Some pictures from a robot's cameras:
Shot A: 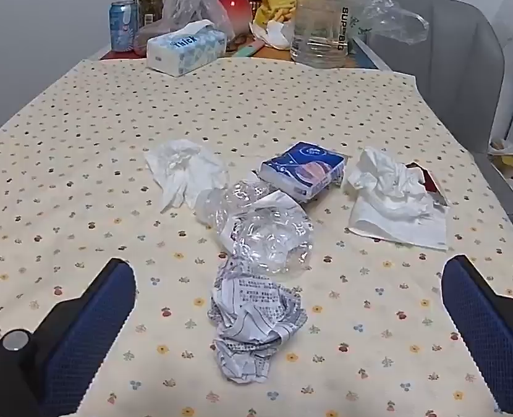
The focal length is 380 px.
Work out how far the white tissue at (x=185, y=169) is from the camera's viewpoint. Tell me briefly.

Maybe 0.374 meters.

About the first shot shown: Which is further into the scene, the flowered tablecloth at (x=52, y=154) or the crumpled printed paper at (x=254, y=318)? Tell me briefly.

It would be the flowered tablecloth.

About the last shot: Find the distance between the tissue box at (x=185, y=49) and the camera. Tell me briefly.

Looks like 0.618 meters.

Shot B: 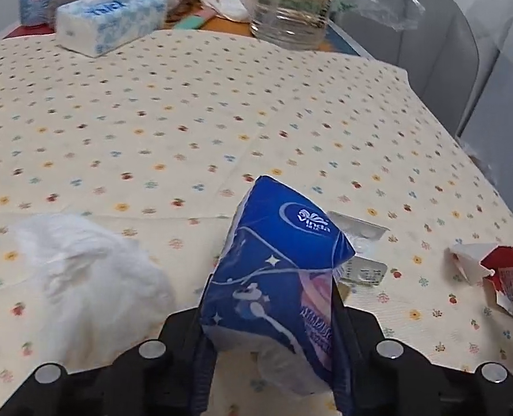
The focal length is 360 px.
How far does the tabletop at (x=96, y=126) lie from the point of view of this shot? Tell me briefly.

0.277 meters.

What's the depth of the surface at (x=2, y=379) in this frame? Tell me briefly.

Around 0.125 meters.

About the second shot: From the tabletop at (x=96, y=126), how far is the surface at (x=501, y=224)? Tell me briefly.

~0.380 meters

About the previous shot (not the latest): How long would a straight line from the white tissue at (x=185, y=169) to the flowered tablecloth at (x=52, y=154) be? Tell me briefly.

Approximately 0.199 meters.

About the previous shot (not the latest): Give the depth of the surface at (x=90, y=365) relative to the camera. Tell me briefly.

About 0.087 meters.

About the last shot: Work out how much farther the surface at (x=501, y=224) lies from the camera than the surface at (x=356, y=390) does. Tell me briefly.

0.212 meters, approximately.

